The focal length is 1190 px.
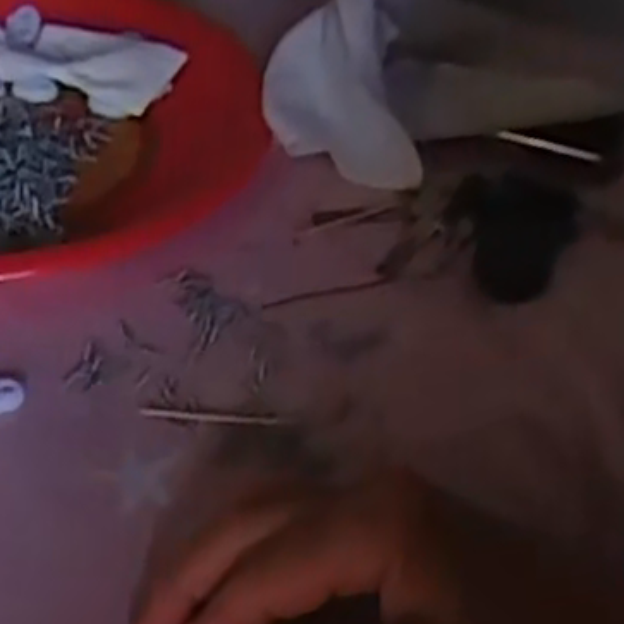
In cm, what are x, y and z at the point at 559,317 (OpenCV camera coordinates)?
(10.5, 0.3, 51.5)

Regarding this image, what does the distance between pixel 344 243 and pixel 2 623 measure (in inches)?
9.52

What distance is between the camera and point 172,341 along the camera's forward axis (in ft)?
1.579

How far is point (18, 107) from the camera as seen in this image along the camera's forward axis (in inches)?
23.53

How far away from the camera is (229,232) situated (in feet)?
1.741

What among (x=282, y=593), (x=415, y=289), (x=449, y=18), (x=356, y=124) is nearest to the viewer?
(x=282, y=593)

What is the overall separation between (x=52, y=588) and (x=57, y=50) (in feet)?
1.045

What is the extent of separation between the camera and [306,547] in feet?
1.123

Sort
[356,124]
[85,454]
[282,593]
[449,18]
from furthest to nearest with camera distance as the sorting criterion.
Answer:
1. [449,18]
2. [356,124]
3. [85,454]
4. [282,593]

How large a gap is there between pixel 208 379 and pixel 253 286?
6.1 centimetres

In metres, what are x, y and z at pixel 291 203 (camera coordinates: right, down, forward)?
(-0.010, -0.049, 0.557)

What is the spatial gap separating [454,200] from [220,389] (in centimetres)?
16.4

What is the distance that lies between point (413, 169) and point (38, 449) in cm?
23.0

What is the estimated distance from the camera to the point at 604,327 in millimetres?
513

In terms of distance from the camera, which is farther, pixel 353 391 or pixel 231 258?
pixel 231 258

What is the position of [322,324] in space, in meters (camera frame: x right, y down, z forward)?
(0.004, 0.005, 0.494)

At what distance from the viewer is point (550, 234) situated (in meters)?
0.555

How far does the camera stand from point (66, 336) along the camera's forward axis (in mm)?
476

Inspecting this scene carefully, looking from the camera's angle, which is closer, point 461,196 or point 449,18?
point 461,196

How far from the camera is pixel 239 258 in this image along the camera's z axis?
0.519 meters

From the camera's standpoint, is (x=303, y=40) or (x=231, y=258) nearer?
(x=231, y=258)

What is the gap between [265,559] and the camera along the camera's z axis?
13.59 inches

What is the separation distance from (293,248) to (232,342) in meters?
0.070
